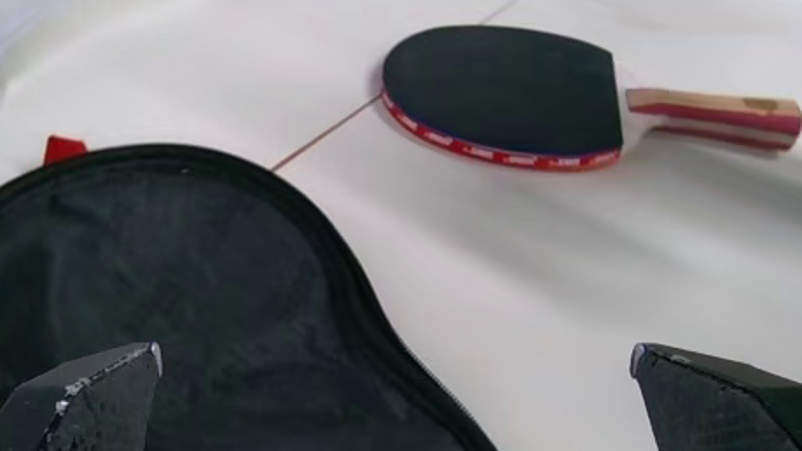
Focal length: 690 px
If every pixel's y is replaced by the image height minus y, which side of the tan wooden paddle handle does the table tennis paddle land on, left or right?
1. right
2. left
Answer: 2
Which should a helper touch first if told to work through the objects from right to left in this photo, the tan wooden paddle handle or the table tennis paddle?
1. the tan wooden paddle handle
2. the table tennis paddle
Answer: 1
